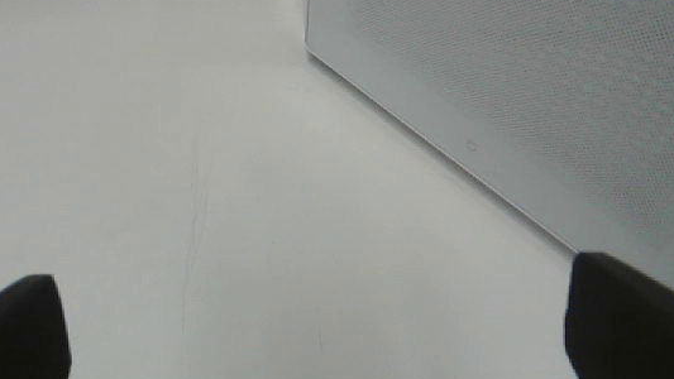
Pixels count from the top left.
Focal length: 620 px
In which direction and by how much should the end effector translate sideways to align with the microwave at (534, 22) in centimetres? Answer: 12.6 cm to the right.
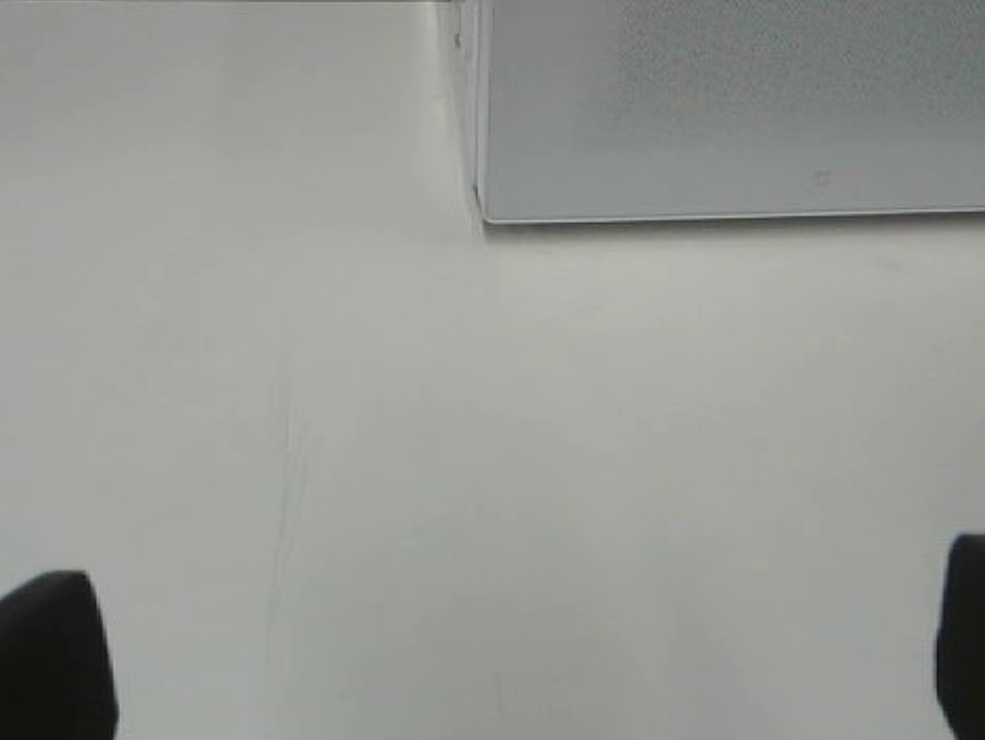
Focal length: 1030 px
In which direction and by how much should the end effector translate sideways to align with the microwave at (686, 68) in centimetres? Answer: 7.6 cm to the right.
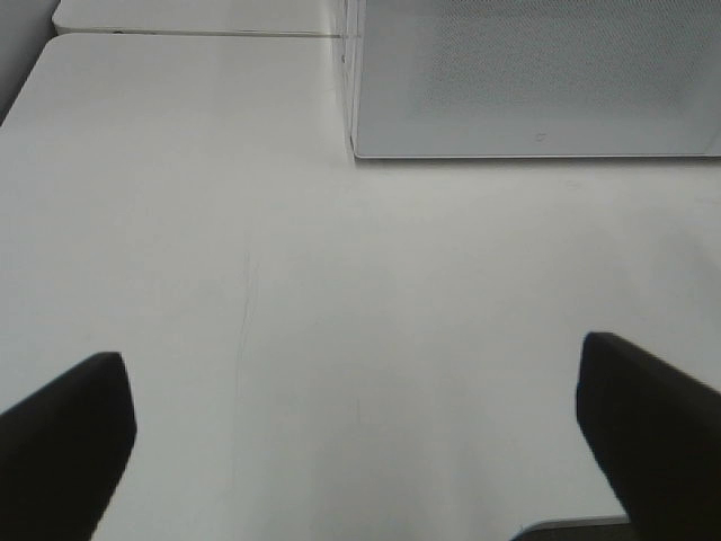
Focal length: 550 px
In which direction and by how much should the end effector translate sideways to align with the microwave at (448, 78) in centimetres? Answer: 8.3 cm to the right.
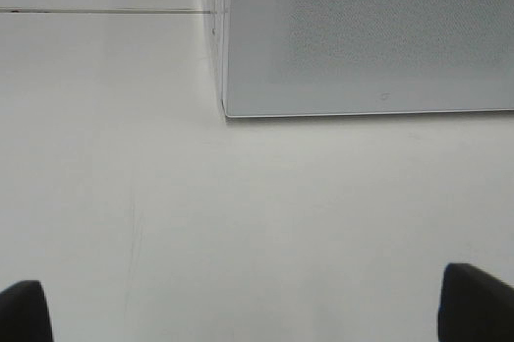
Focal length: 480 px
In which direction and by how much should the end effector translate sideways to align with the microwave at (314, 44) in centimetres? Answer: 7.0 cm to the right.
